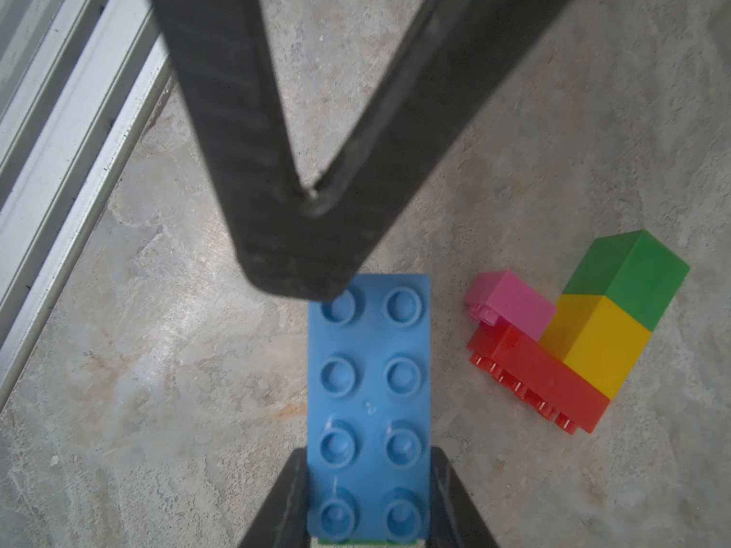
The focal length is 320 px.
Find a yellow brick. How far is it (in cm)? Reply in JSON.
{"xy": [599, 343], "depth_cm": 16.5}
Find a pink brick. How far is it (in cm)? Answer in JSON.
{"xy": [513, 301], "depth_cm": 16.4}
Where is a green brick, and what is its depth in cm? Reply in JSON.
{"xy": [630, 272], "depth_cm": 16.6}
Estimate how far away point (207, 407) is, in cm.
17.8
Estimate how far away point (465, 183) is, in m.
0.196
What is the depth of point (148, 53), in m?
0.181
